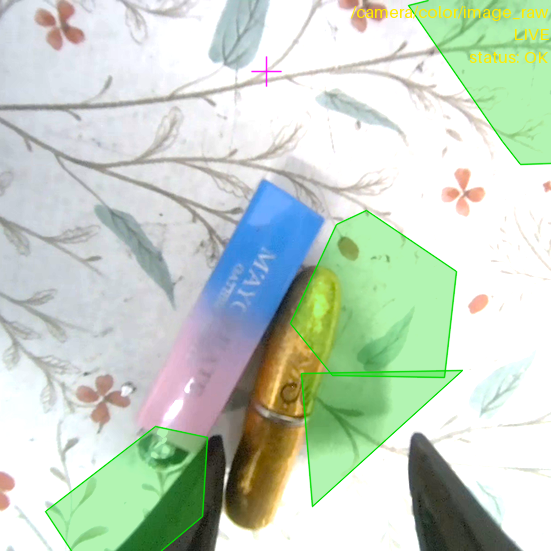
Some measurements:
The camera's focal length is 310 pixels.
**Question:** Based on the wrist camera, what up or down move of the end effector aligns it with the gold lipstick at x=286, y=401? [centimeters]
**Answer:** 2.0 centimetres up.

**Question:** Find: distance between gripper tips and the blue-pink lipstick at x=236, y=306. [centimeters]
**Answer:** 5.0 centimetres.

